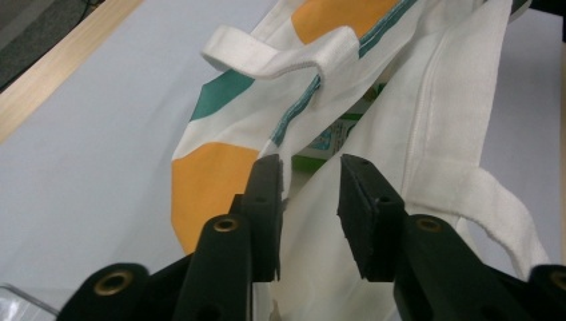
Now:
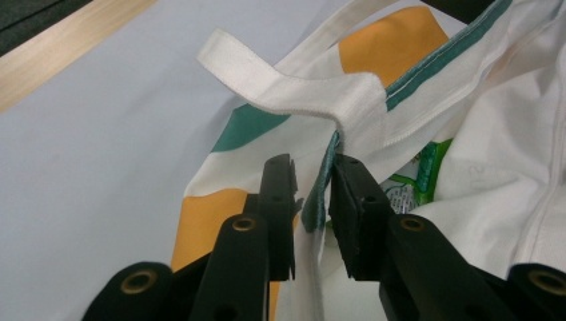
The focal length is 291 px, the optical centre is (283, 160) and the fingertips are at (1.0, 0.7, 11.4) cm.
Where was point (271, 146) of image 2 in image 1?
[240, 108]
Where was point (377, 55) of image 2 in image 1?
[326, 20]
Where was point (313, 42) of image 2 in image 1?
[273, 17]
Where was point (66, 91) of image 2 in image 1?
[64, 104]
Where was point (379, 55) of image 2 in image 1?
[329, 20]
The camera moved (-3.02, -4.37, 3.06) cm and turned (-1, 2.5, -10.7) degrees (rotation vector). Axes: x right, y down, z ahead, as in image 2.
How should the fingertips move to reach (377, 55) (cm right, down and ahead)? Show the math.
Match in image 1: (326, 20)
Lens distortion: small
With the camera's turn undone = (326, 20) rotated by (1, -2.5, 10.7) degrees = (339, 24)
Disparity in x = 339 − 377 = -38 px
Pixels from centre = 339 − 283 = 56 px
Depth = (focal length × move right − pixels from centre × move ahead) / disparity = (291 × (-3.02) − 56 × 3.06) / (-38) = (-878.82 − 171.36) / (-38) = -1050.18 / (-38) = 27.6 cm
Right of the camera = (x − centre x) × depth / focal length = (377 − 283) × 27.6 / 291 = 8.9 cm
Down from the camera = (y − centre y) × depth / focal length = (55 − 160) × 27.6 / 291 = -10.0 cm
From the fingertips = (right, down, depth) − fingertips = (8.9, -10.0, 27.6) − (1.0, 0.7, 11.4) = (7.9, -10.7, 16.2) cm
Is that point where the fingertips would close? no
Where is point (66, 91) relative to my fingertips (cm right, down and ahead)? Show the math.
Match in image 1: (64, 104)
Lens distortion: small
With the camera's turn undone = (64, 104) rotated by (1, -2.5, 10.7) degrees = (58, 54)
Disparity in y = 54 − 91 = -37 px
Pixels from centre = 54 − 160 = -106 px
Depth = (focal length × move down − pixels from centre × move ahead) / disparity = (291 × (-4.37) − (-106) × 3.06) / (-37) = (-1271.67 − (-324.36)) / (-37) = -947.31 / (-37) = 25.6 cm
Right of the camera ≈ -19.4 cm
Down from the camera ≈ -6.2 cm
From the fingertips = (right, down, depth) − fingertips = (-19.4, -6.2, 25.6) − (1.0, 0.7, 11.4) = (-20.4, -6.9, 14.2) cm
Is that point where the fingertips would close? no
